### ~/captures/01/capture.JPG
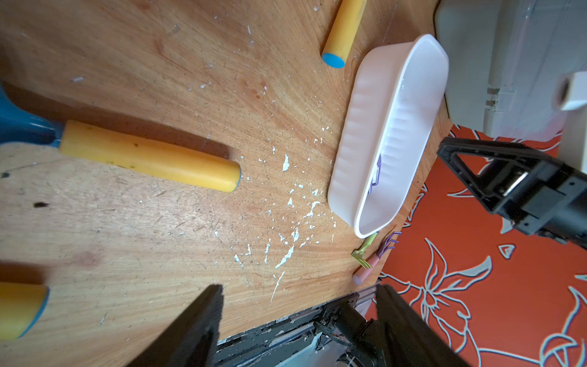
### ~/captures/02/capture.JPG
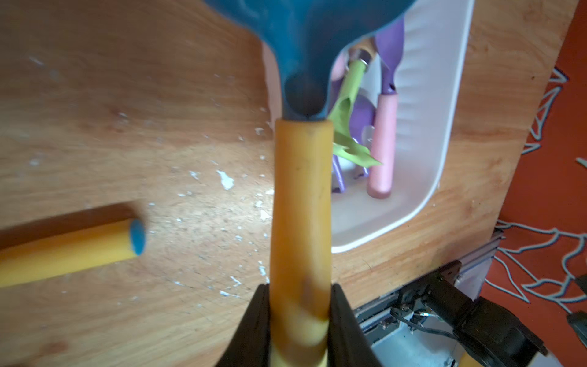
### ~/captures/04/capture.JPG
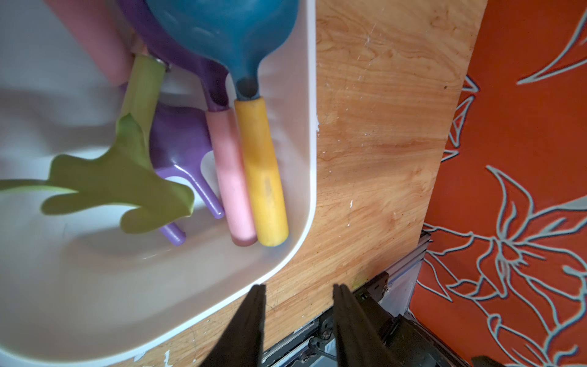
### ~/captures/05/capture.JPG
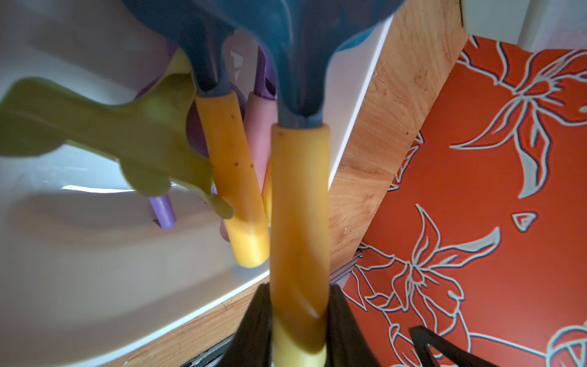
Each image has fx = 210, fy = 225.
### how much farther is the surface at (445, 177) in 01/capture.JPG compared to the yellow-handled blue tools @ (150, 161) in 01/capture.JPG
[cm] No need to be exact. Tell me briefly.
The gap is 59 cm.

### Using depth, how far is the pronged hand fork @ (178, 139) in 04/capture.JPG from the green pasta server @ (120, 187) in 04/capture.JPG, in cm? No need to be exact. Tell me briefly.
approx 4 cm

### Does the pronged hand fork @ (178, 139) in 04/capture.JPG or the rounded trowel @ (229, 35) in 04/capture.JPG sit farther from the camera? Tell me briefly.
The pronged hand fork is more distant.

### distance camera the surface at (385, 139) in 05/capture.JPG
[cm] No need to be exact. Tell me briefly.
37 cm from the camera.

